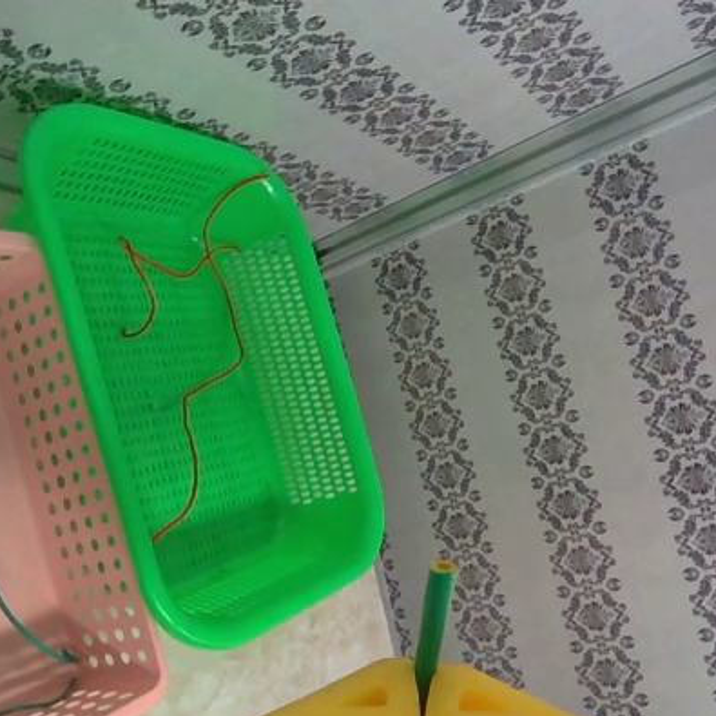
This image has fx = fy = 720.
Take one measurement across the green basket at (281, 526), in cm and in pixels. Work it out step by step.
Actual size ≈ 37.5 cm
Edges: (120, 114), (297, 613)
Apparent size = √((297 - 120)² + (613 - 114)²) = 529 px
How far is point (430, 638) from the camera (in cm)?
8.8
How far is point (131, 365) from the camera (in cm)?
56.5
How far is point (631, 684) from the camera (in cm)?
73.0
